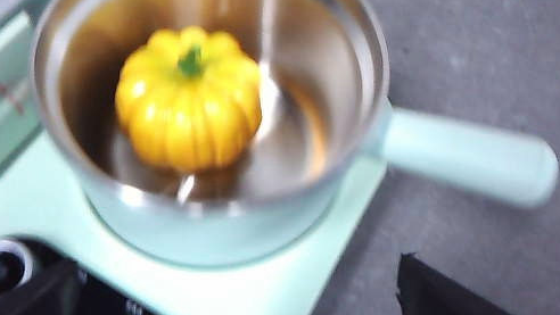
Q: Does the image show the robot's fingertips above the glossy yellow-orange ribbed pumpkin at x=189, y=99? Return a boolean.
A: False
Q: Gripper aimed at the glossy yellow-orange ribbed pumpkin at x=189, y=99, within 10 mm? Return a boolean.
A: False
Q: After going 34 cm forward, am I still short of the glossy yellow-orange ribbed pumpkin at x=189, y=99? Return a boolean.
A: False
